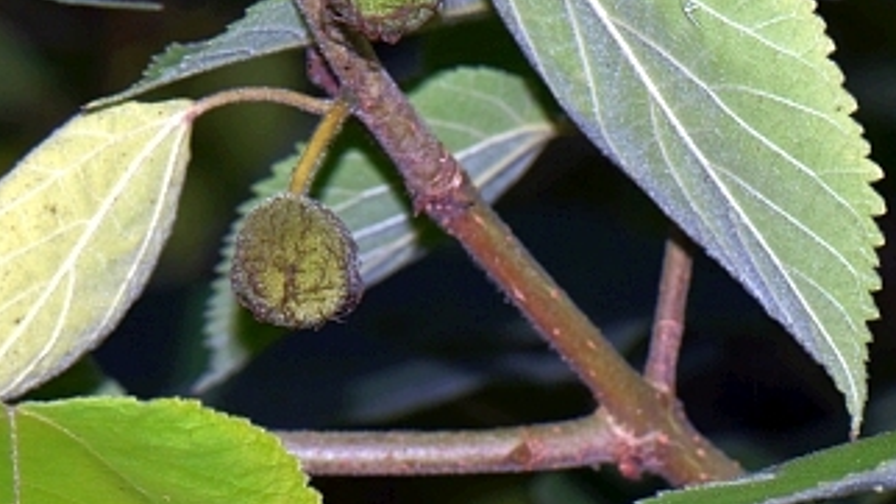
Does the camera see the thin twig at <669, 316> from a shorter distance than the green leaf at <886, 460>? no
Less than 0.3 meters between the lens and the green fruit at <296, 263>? no
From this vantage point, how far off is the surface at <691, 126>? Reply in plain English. The depth is 0.422 meters.
